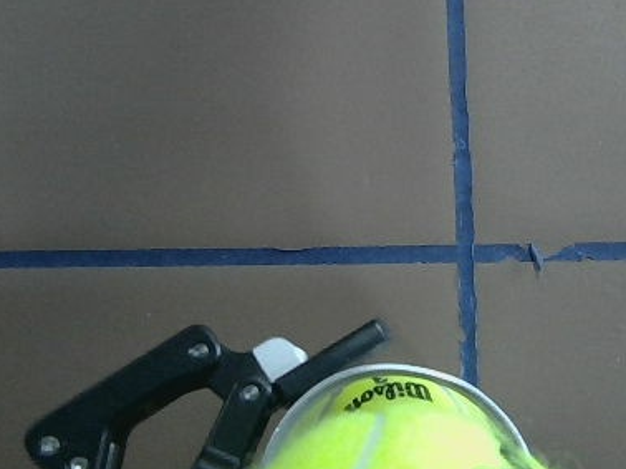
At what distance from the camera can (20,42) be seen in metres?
0.46

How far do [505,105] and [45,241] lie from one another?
27.4cm

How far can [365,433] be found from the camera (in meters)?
0.13

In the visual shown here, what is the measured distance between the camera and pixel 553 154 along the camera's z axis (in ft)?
1.37

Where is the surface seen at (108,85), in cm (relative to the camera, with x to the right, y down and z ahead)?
(-12.0, -8.8, 45.4)

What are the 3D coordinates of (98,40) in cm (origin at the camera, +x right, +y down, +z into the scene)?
(-12.7, -11.5, 45.8)

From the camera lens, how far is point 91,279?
0.44 m

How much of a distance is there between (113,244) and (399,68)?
19.2 centimetres

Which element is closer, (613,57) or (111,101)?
(613,57)

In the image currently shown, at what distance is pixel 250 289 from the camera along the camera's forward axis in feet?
1.41

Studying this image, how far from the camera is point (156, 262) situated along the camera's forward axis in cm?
43.9

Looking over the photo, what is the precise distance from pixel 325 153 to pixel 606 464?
224mm

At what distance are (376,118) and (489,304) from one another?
121 mm

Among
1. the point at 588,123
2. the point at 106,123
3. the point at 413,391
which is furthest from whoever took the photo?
the point at 106,123

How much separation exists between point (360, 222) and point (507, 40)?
0.436 feet

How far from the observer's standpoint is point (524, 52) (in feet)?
1.40

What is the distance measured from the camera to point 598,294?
1.334 feet

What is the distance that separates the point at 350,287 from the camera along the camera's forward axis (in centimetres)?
42.3

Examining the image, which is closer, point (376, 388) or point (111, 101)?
point (376, 388)

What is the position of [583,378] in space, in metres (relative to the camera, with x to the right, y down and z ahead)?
(0.143, 0.076, 0.403)

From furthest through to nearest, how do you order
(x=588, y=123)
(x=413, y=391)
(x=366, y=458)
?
(x=588, y=123), (x=413, y=391), (x=366, y=458)

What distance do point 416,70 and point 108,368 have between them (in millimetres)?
242

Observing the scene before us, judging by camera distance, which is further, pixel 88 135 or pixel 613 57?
pixel 88 135
